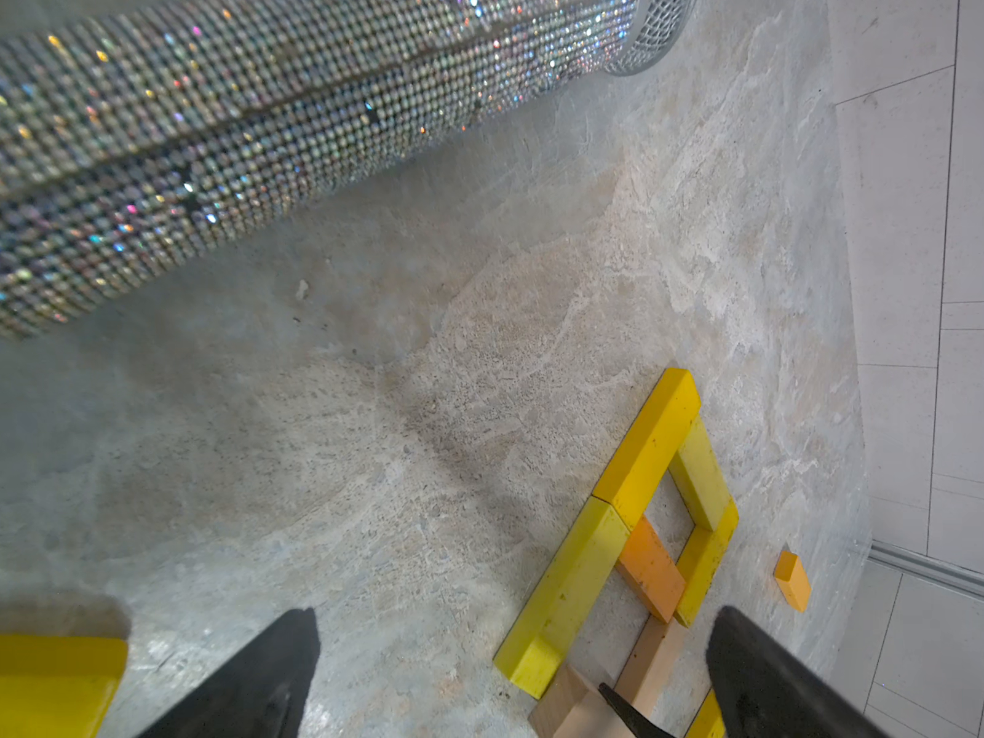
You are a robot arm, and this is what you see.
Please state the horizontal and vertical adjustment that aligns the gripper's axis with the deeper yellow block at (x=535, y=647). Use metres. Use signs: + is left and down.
(-0.011, 0.092)
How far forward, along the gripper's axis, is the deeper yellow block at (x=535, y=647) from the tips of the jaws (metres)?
0.053
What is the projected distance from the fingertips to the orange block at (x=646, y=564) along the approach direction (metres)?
0.105
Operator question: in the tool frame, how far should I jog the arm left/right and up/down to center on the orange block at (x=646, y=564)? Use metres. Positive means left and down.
(-0.077, 0.103)
